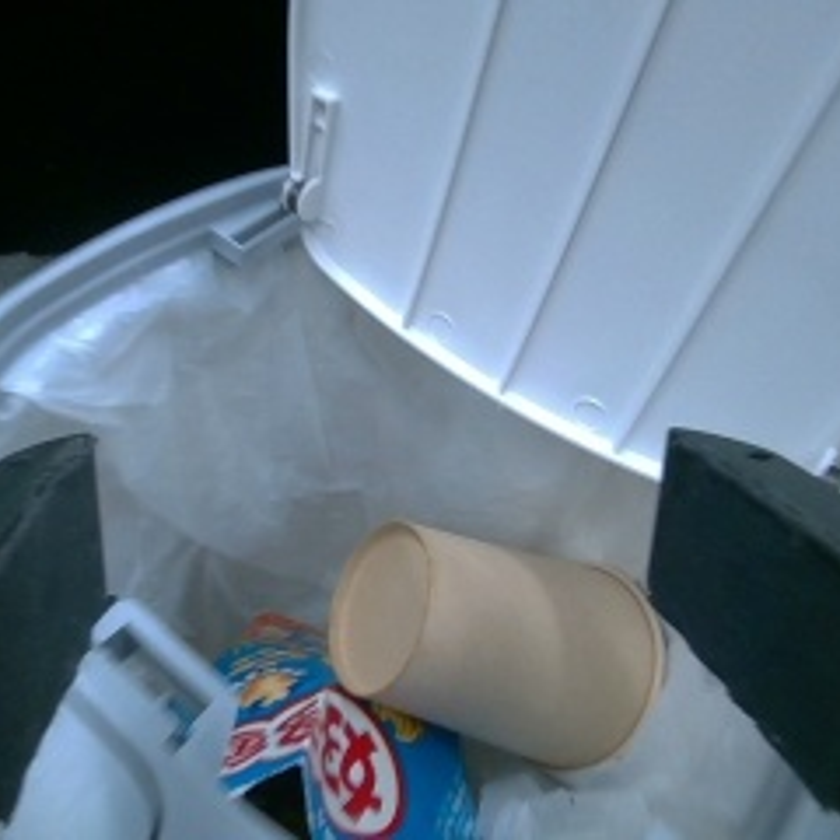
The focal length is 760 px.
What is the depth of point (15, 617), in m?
0.068
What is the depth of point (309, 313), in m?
0.241
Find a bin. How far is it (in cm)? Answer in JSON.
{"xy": [638, 218], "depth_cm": 16.2}
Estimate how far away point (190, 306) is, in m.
0.213
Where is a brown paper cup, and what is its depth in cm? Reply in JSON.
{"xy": [495, 638], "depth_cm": 21.1}
